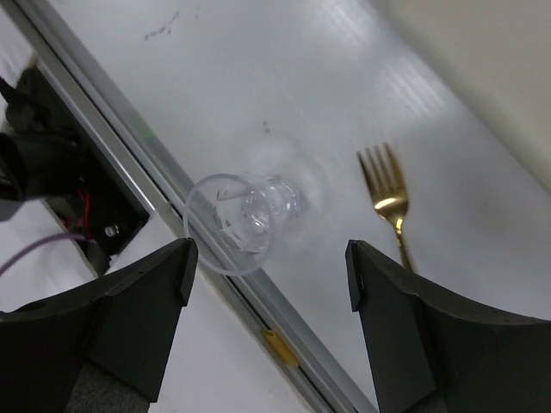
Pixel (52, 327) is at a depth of 2.5 inches.
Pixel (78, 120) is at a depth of 12.5 inches.
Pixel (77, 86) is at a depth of 12.7 inches.
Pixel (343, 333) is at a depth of 10.4 inches.
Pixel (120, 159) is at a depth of 12.2 inches.
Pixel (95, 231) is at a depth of 13.2 inches.
